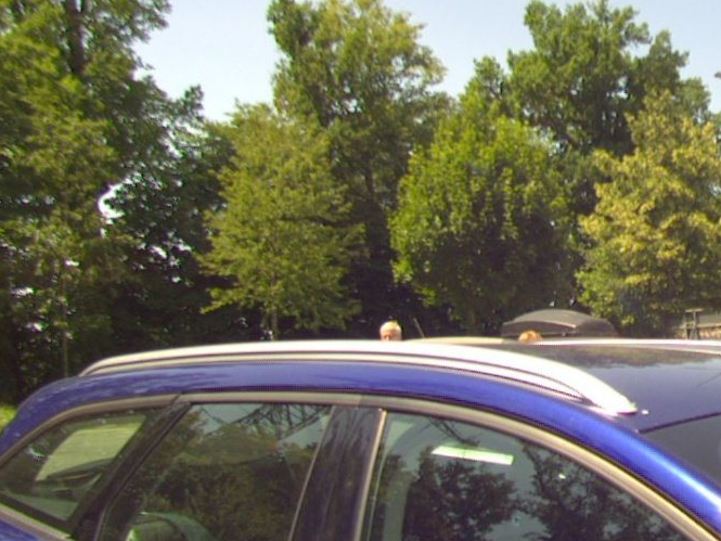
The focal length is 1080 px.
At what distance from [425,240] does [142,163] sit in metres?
12.8

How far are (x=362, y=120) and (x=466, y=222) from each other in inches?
618

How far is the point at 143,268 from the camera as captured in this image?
43.0 m

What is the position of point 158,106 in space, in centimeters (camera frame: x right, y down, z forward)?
(-757, -626, 4634)

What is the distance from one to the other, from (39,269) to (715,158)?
63.0ft

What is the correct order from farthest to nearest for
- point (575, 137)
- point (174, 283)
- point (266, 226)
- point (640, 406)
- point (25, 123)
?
point (575, 137)
point (174, 283)
point (266, 226)
point (25, 123)
point (640, 406)

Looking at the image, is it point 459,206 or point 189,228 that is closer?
point 459,206

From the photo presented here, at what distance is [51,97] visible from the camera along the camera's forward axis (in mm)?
34649

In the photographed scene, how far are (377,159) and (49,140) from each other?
2511 cm

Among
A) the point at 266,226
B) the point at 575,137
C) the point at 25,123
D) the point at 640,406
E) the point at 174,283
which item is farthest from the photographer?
the point at 575,137

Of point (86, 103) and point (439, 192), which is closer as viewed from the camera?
point (439, 192)

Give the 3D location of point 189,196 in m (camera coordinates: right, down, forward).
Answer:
(-5.87, -2.53, 41.83)

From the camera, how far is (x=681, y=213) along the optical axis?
76.2 ft

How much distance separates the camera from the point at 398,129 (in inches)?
2055

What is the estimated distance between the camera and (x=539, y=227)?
35384 mm

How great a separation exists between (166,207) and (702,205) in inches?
1038

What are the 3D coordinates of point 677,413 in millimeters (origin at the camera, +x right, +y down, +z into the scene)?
(732, 322, 2415)

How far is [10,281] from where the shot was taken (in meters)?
31.0

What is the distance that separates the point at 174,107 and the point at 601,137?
33.1 m

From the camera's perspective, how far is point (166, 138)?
44.6 m

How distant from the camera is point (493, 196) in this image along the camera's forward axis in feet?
117

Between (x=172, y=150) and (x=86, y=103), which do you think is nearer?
(x=86, y=103)

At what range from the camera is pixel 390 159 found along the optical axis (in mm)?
51567
